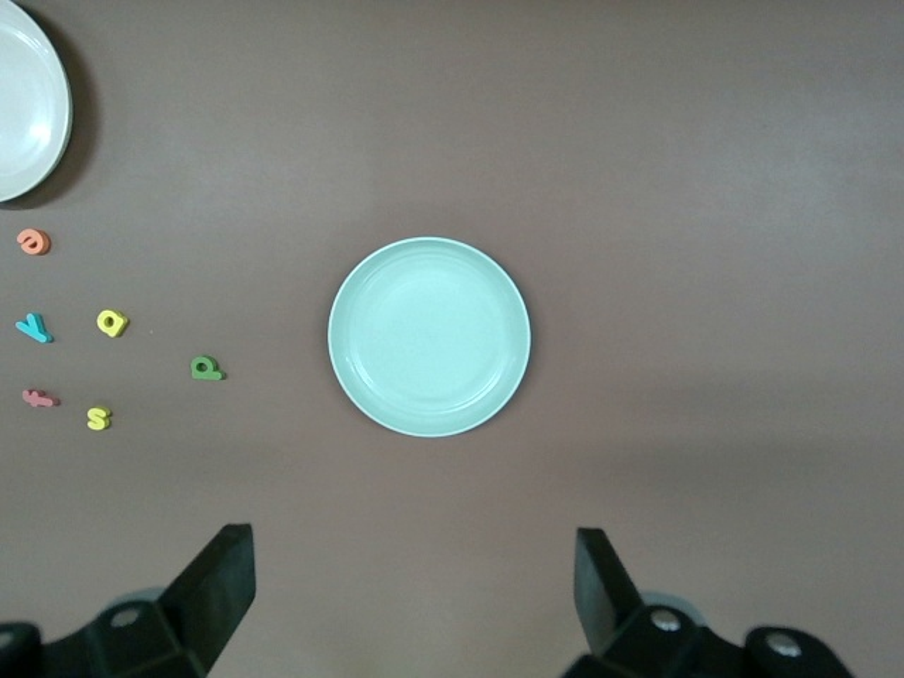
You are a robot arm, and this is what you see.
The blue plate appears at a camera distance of 55.0 centimeters.
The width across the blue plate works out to 19.8 centimeters.
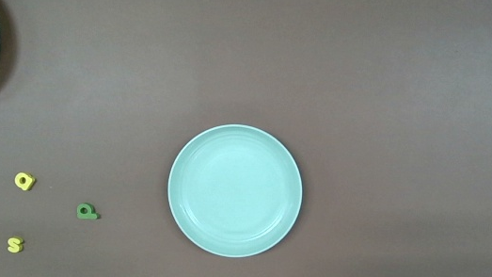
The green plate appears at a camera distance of 55.3 centimeters.
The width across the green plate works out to 19.7 centimeters.
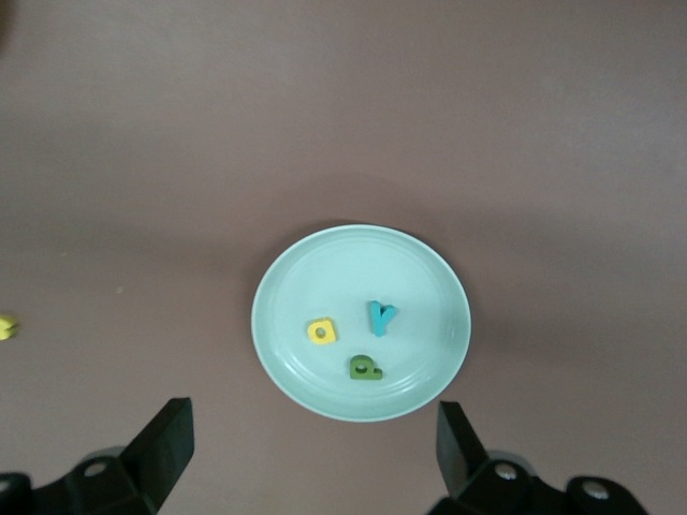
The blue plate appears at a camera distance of 38.0 centimeters.
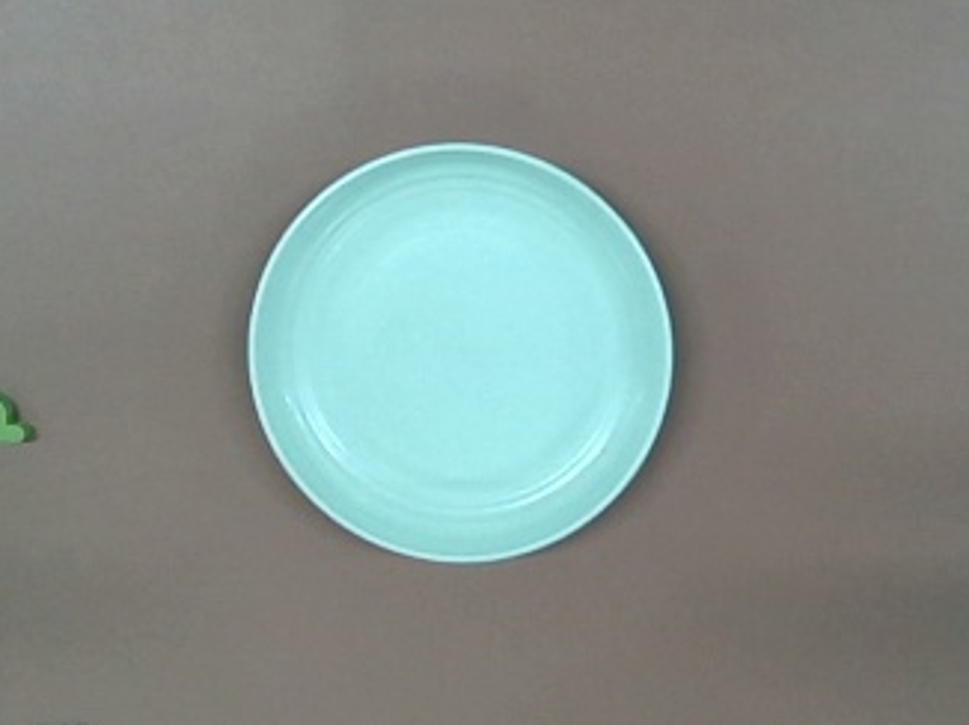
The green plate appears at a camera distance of 55.3 centimeters.
